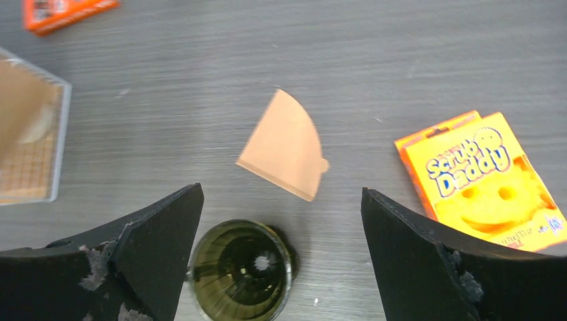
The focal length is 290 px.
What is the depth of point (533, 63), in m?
0.341
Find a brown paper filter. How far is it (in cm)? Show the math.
Location: (282, 153)
Endpoints: (257, 126), (328, 163)
Apparent size = sqrt((328 - 257)**2 + (163 - 126)**2) = 80 px
Physical size ~ 10.9 cm
Distance = focal length * physical size / apparent size = 290 * 10.9 / 80 = 39.5 cm
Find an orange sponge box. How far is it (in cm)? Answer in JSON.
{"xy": [483, 193], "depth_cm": 28.7}
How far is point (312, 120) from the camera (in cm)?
38.4
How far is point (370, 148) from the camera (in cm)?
36.0
